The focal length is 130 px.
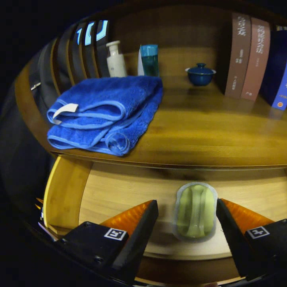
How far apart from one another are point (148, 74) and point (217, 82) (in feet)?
0.63

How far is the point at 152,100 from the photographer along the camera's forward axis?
0.705 ft

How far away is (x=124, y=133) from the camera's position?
0.519 feet

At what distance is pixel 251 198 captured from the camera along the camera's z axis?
153mm

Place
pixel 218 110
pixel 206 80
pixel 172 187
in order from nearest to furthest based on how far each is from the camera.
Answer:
pixel 218 110 → pixel 172 187 → pixel 206 80

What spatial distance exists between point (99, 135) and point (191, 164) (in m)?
0.12

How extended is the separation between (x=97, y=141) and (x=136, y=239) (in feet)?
0.44

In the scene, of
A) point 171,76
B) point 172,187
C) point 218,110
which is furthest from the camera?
point 171,76

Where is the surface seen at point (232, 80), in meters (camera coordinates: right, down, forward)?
(0.162, -0.152, 0.187)

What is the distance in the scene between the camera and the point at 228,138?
5.79 inches

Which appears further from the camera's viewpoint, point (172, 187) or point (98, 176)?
point (98, 176)

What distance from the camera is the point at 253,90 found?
17.8 cm

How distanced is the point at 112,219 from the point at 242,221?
112 mm

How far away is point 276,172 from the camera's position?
16.2 cm

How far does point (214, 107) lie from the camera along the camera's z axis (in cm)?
20.4

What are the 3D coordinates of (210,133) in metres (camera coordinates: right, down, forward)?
(0.091, -0.017, 0.162)

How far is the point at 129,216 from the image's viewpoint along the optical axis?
10.6 centimetres

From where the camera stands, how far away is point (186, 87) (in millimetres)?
280

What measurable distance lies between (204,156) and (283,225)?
0.397ft

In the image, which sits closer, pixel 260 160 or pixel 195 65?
pixel 260 160

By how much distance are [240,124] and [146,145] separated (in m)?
0.15

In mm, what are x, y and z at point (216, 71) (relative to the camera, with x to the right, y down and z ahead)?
(192, -257, 290)

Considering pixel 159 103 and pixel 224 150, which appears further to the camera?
pixel 159 103
